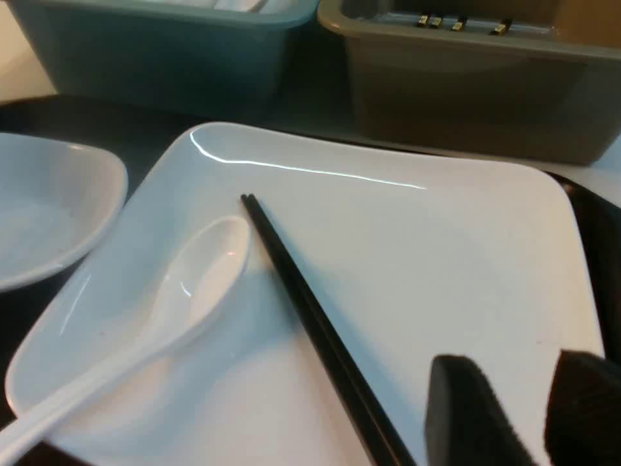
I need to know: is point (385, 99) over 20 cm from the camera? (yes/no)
Yes.
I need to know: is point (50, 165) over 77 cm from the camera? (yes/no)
No.
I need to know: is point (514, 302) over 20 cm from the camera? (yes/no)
Yes.
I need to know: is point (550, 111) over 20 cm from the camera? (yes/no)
Yes.
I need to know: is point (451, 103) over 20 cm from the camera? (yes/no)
Yes.
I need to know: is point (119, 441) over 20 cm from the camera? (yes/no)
Yes.
